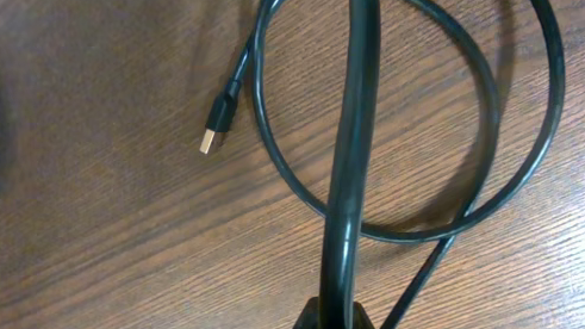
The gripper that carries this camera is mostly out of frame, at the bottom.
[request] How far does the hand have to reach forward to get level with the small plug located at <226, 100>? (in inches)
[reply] 4.8 in
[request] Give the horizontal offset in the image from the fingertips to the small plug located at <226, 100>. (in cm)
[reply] 5.7 cm to the left
